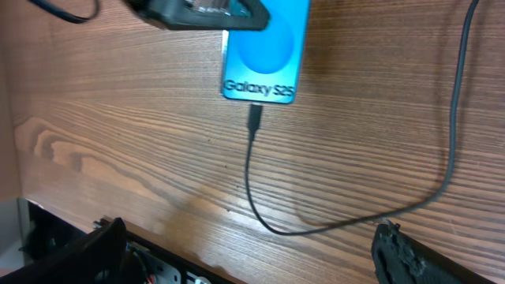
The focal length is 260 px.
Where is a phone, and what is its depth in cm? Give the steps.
Location: (262, 54)
Edge pixels: (223, 44), (302, 53)
Span in pixels = √((302 - 223)² + (53 - 44)²) = 80 px
Actual span ≈ 6.8 cm
Depth = focal length × actual span / span in pixels = 260 × 6.8 / 80 = 22.1 cm
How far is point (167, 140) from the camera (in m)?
0.391
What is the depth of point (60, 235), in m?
1.855
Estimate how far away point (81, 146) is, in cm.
51.9
